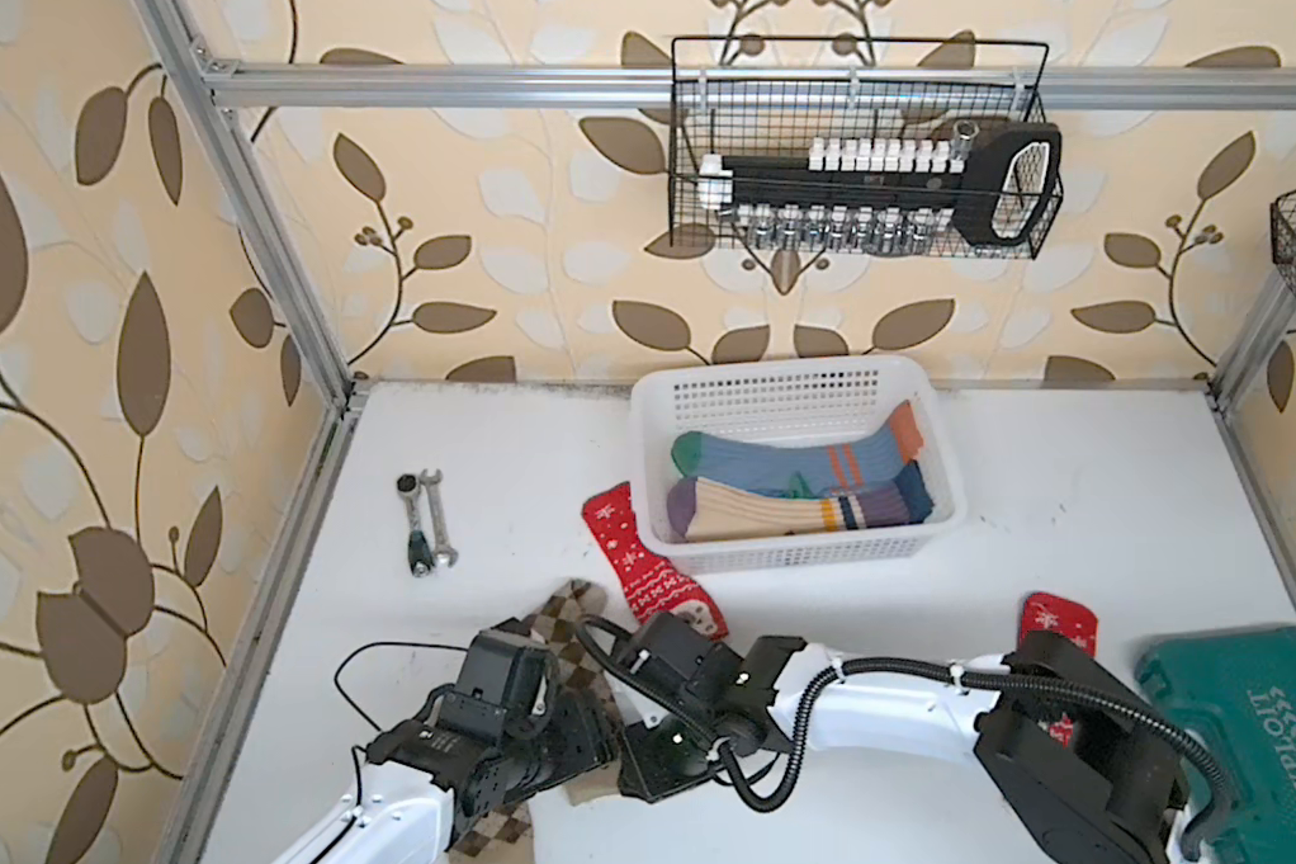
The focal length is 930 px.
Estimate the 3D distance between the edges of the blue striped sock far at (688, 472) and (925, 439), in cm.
28.2
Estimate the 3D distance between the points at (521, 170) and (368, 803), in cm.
70.3
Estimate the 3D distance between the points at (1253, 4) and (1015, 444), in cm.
51.2
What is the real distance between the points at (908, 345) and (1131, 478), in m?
0.319
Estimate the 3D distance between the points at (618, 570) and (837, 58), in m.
0.582
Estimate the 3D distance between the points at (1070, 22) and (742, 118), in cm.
32.8
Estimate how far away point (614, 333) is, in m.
1.202
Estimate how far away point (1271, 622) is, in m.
1.009
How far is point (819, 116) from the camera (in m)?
0.945
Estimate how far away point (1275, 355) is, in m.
1.188
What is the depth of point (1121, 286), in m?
1.139
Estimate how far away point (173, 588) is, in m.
0.926
